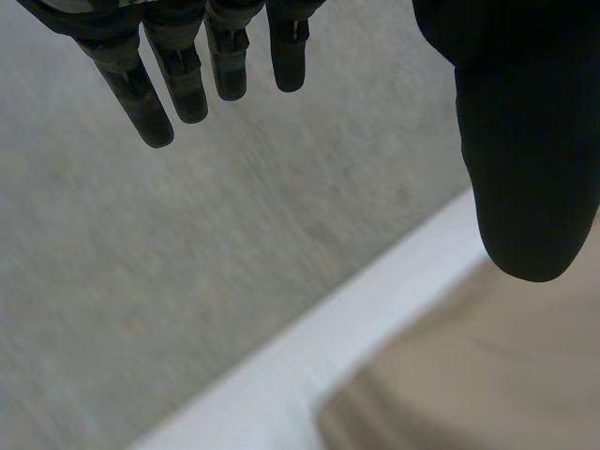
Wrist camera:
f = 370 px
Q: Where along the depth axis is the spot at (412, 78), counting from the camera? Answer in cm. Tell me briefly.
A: Seen from the camera, the spot at (412, 78) lies at a depth of 71.3 centimetres.
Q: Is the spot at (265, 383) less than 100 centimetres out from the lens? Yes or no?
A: yes
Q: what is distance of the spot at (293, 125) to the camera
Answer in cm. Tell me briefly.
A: From where the picture was taken, the spot at (293, 125) is about 63.9 centimetres away.
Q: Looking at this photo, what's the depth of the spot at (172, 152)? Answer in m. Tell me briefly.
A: The spot at (172, 152) lies at roughly 0.578 metres from the camera.
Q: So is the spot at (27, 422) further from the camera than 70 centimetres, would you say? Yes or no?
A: no
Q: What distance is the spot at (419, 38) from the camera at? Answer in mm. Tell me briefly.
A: The camera sees the spot at (419, 38) at a depth of 721 millimetres.
